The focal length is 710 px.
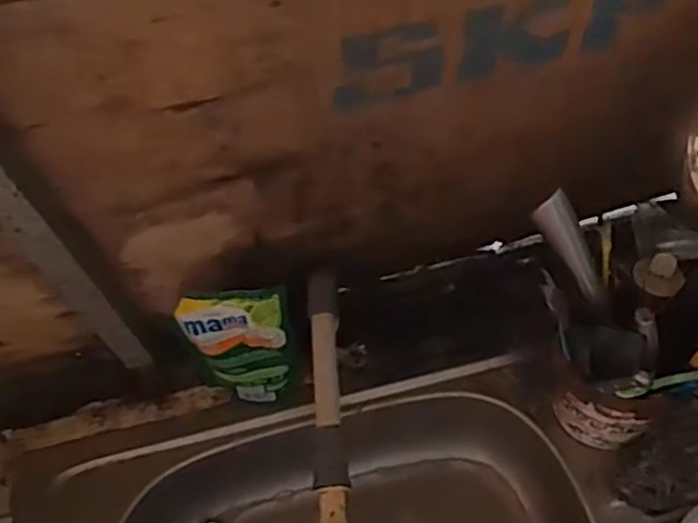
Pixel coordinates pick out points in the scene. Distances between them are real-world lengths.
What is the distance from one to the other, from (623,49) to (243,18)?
33.6 centimetres

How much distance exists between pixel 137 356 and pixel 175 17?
421 mm

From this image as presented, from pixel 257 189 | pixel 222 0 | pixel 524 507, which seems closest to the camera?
pixel 222 0

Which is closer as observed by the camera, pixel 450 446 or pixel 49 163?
pixel 49 163

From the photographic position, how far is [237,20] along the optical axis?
1.503 feet

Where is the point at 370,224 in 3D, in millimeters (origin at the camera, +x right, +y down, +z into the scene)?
(23, -38, 730)

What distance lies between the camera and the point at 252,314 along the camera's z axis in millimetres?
671

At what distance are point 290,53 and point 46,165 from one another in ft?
0.644

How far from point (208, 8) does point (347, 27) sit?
0.095 metres

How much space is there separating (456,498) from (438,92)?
0.468m

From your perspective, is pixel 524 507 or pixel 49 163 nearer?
pixel 49 163

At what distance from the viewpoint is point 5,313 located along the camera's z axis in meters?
0.701

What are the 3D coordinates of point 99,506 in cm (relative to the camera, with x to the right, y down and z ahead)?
(-25.5, 25.2, 73.0)

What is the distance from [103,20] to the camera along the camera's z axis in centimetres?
43.8

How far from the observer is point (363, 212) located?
0.700m

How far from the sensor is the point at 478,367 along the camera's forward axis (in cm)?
78.3

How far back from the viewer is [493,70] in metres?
0.563

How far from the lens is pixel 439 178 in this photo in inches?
27.16

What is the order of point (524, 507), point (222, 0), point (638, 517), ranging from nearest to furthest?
point (222, 0)
point (638, 517)
point (524, 507)

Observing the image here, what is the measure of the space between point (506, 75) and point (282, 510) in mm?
531

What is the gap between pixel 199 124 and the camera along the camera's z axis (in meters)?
0.535

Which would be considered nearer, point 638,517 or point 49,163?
point 49,163

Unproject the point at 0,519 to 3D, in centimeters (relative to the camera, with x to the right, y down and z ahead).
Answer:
(-34.9, 26.0, 72.2)
